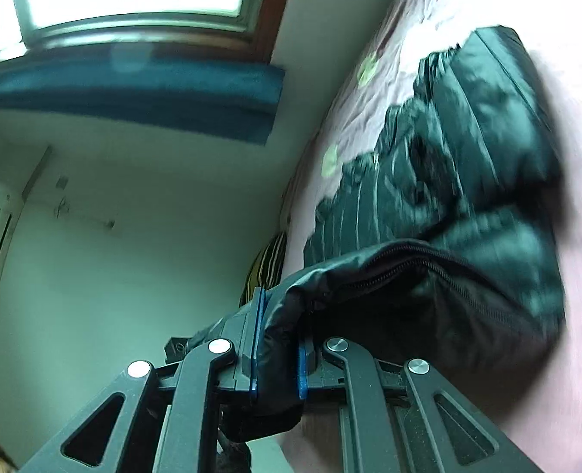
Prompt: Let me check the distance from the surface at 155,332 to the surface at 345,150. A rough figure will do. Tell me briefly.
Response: Roughly 107 centimetres in a straight line.

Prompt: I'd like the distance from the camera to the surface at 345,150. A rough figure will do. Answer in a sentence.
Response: The camera is 57 centimetres from the surface at 345,150.

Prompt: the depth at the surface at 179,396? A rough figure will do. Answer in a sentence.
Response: I'd say 6 centimetres.

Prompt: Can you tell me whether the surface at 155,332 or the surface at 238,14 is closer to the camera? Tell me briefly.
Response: the surface at 238,14

